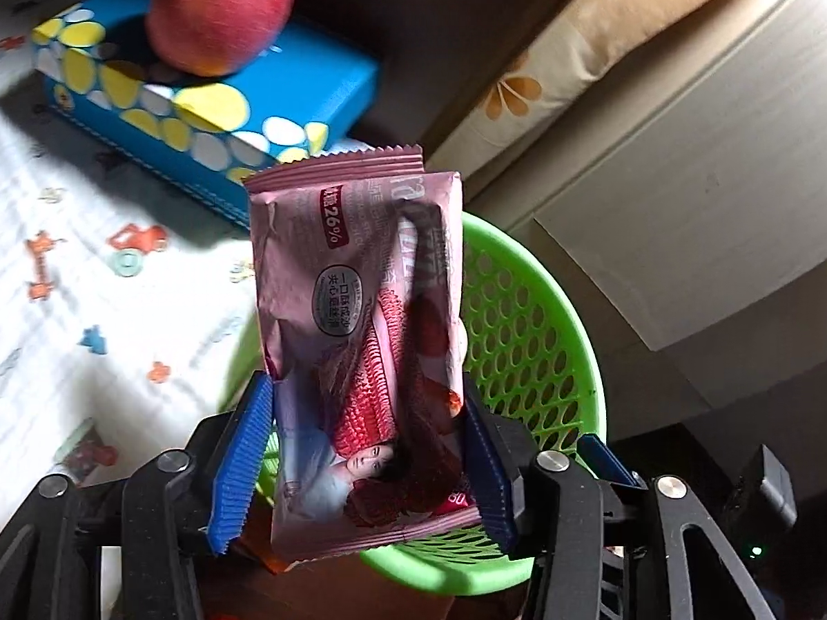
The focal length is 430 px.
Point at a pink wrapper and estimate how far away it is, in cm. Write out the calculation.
Location: (357, 239)
Endpoints: (264, 359), (464, 344)
Size in the image = √((464 − 264)² + (359 − 344)²) = 201 px
Real size ≈ 5.5 cm
Depth = focal length × real size ÷ size in the image = 430 × 5.5 ÷ 201 = 11.8 cm
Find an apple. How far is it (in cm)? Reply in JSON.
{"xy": [223, 0], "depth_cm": 17.6}
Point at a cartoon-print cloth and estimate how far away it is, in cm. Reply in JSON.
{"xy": [74, 307], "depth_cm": 21.3}
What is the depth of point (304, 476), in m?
0.112
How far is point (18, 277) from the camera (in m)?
0.203
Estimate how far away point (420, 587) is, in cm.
17.5
